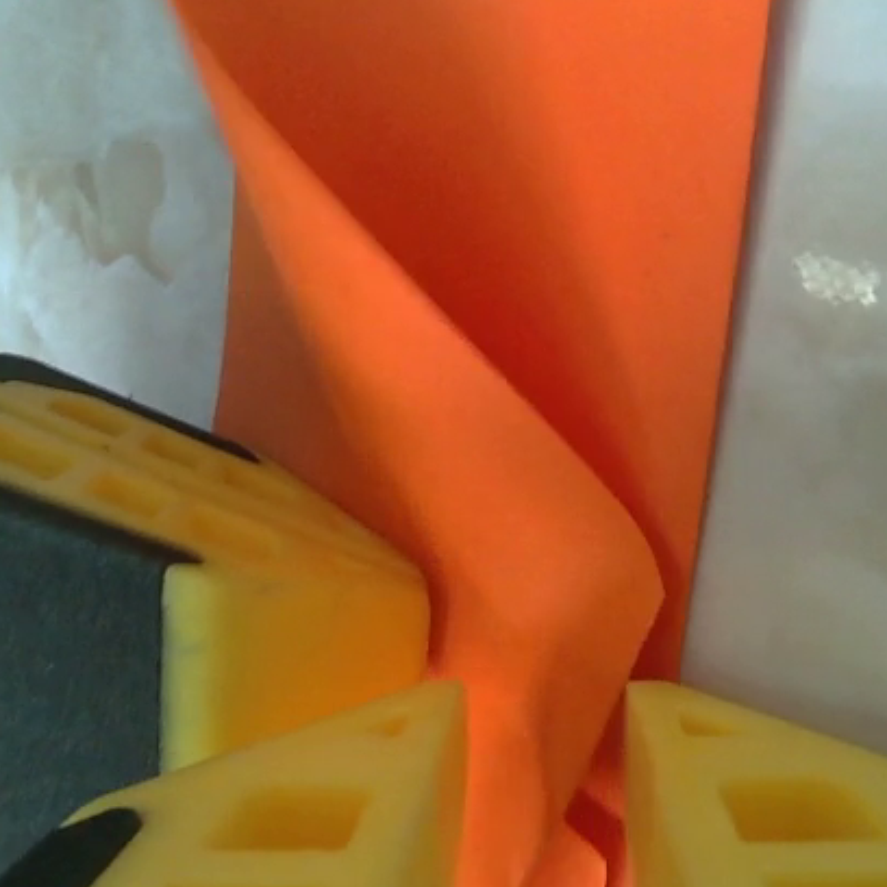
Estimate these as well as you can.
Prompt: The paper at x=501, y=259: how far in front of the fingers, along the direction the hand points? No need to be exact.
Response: 0.03 m.

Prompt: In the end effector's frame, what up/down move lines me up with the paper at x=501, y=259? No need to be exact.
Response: 0.04 m up.

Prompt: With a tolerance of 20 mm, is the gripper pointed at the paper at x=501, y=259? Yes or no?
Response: No.

